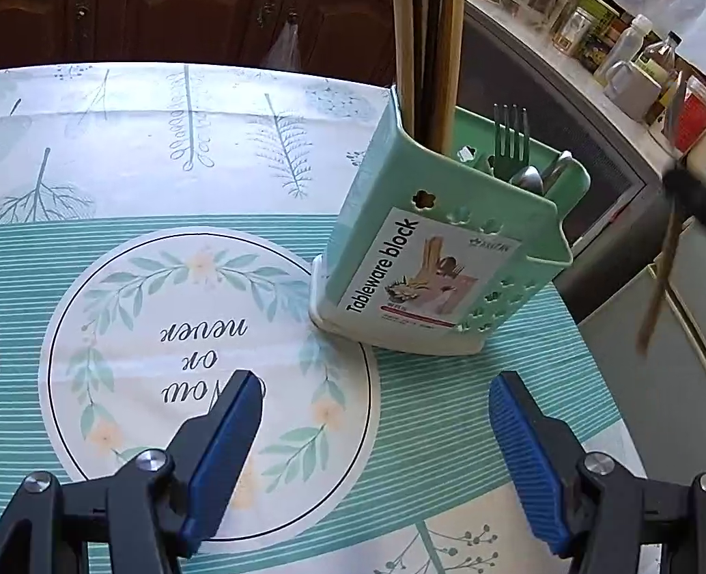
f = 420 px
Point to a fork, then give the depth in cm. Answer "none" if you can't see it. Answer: [511, 144], 21.9 centimeters
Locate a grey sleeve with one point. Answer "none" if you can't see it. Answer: none
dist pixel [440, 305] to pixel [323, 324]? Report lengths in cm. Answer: 7.8 centimeters
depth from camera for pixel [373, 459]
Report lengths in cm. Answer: 23.3 centimeters
